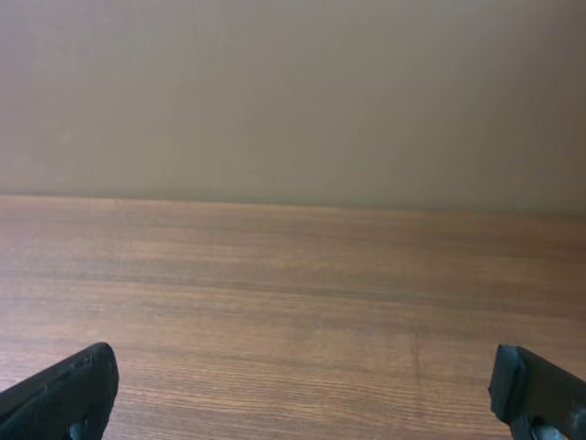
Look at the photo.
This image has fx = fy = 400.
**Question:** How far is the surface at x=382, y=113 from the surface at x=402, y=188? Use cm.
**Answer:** approx. 12.4 centimetres

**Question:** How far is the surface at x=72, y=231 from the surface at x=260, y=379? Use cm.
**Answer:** approx. 39.7 centimetres

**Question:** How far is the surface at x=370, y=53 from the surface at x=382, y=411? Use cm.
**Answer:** approx. 44.7 centimetres

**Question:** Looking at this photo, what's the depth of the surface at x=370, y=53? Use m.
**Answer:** approx. 0.538 metres

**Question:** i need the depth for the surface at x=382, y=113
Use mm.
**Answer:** approx. 572 millimetres

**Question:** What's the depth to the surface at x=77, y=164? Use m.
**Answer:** approx. 0.671 metres

